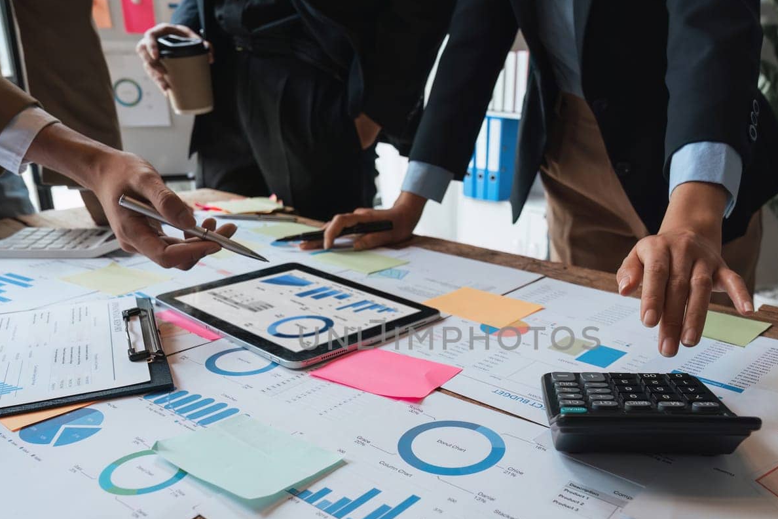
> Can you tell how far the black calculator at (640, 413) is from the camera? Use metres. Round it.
Its depth is about 0.46 metres.
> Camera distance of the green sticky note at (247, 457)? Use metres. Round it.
The green sticky note at (247, 457) sits about 0.46 metres away.
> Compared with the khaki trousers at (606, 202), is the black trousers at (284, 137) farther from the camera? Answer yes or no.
Yes
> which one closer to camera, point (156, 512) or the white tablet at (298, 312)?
Point (156, 512) is nearer.
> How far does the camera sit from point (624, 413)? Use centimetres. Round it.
Estimated at 46 centimetres.
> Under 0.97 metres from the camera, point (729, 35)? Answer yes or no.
Yes
